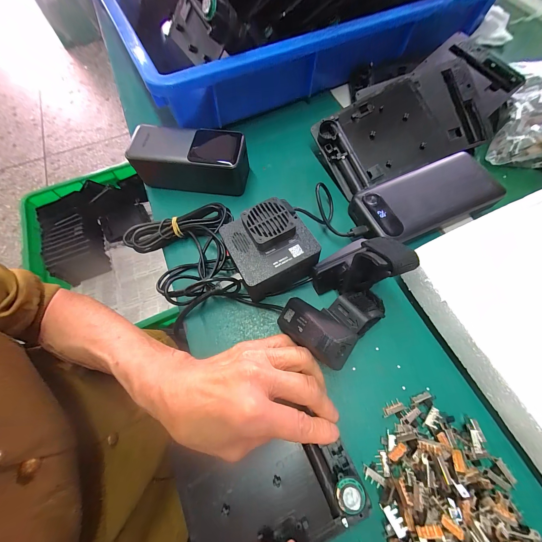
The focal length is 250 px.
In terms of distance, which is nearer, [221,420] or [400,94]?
[221,420]

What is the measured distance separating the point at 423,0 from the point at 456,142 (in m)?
0.217

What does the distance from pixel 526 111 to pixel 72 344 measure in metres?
0.579

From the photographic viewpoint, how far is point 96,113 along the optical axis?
5.302ft

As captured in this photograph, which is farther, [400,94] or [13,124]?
[13,124]

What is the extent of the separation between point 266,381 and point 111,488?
0.759 ft

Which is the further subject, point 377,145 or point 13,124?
point 13,124

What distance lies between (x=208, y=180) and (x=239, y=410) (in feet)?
0.776

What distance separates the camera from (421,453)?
7.43 inches

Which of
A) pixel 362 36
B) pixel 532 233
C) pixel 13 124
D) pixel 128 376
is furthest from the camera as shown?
pixel 13 124

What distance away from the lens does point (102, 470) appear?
0.255 metres

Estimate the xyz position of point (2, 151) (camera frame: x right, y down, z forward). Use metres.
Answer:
(-1.666, -0.742, 1.518)

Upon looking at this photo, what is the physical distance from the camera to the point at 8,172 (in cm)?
142.7

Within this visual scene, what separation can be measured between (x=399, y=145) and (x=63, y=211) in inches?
41.86

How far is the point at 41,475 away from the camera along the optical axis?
7.66 inches

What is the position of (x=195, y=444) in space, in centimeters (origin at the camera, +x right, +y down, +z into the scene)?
(-5.1, 11.9, 16.8)

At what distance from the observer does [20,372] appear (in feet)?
0.690

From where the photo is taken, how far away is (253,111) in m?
0.340

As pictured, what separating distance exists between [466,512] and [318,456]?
4.13 inches

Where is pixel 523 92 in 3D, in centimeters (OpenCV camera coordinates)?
(31.8, -22.6, 31.0)

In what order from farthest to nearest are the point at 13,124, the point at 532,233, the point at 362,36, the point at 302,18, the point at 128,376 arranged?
the point at 13,124 > the point at 362,36 > the point at 302,18 > the point at 532,233 > the point at 128,376

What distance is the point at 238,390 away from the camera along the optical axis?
163 millimetres

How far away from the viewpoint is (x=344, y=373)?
0.733ft
